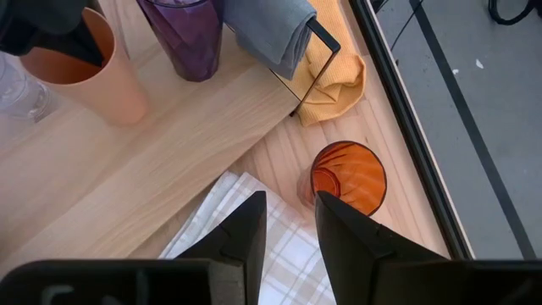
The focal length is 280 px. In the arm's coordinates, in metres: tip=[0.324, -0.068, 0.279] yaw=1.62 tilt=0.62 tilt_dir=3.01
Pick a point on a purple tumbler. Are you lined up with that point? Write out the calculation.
Purple tumbler: at (188, 38)
Going straight down, the gripper lands at: (252, 216)
Offset right in the image ~ -0.074 m
Offset up in the image ~ 0.167 m
Image right, in the arm's axes = (cos(yaw), sin(yaw)) = (cos(1.62), sin(1.62)) = (-0.049, 0.999)
Image up, in the arm's axes = (-sin(yaw), cos(yaw)) = (-0.999, -0.049)
Move = offset right * image right + offset up * image up = -0.074 * (-0.049, 0.999) + 0.167 * (-0.999, -0.049) = (-0.163, -0.082) m
Goal = tip + move = (0.324, -0.068) + (-0.163, -0.082) = (0.161, -0.150) m
Length of the move = sqrt((-0.163)**2 + (-0.082)**2) = 0.182 m
Lined up (within 0.02 m)? 0.182 >= 0.02, so no
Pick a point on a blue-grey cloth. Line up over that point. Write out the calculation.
Blue-grey cloth: at (271, 30)
Going straight down, the gripper lands at: (252, 216)
Offset right in the image ~ 0.008 m
Offset up in the image ~ 0.182 m
Image right, in the arm's axes = (cos(yaw), sin(yaw)) = (cos(1.62), sin(1.62)) = (-0.049, 0.999)
Image up, in the arm's axes = (-sin(yaw), cos(yaw)) = (-0.999, -0.049)
Move = offset right * image right + offset up * image up = 0.008 * (-0.049, 0.999) + 0.182 * (-0.999, -0.049) = (-0.182, -0.001) m
Goal = tip + move = (0.324, -0.068) + (-0.182, -0.001) = (0.142, -0.069) m
Length of the move = sqrt((-0.182)**2 + (-0.001)**2) = 0.182 m
Lined up to begin with (within 0.02 m)? 0.182 >= 0.02, so no
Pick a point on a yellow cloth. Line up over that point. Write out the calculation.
Yellow cloth: at (334, 85)
Going straight down, the gripper lands at: (252, 216)
Offset right in the image ~ 0.125 m
Offset up in the image ~ 0.202 m
Image right, in the arm's axes = (cos(yaw), sin(yaw)) = (cos(1.62), sin(1.62)) = (-0.049, 0.999)
Image up, in the arm's axes = (-sin(yaw), cos(yaw)) = (-0.999, -0.049)
Move = offset right * image right + offset up * image up = 0.125 * (-0.049, 0.999) + 0.202 * (-0.999, -0.049) = (-0.208, 0.115) m
Goal = tip + move = (0.324, -0.068) + (-0.208, 0.115) = (0.116, 0.047) m
Length of the move = sqrt((-0.208)**2 + 0.115**2) = 0.238 m
Lined up to begin with (within 0.02 m)? 0.238 >= 0.02, so no
